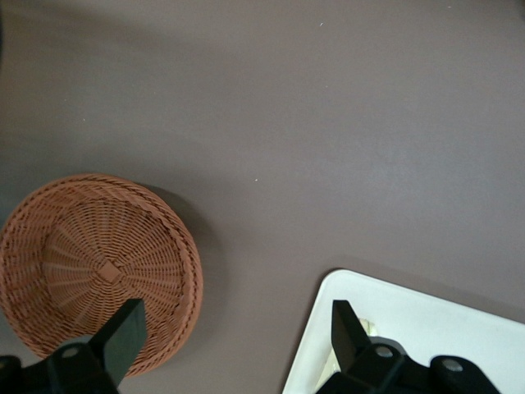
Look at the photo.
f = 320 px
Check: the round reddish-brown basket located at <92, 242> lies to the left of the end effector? Yes.
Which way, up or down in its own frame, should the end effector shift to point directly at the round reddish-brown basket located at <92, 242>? Down.
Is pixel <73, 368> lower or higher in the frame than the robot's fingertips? Lower.
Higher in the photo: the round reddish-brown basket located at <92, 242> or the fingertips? The round reddish-brown basket located at <92, 242>.
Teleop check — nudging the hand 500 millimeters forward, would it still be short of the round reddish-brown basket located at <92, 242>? No.
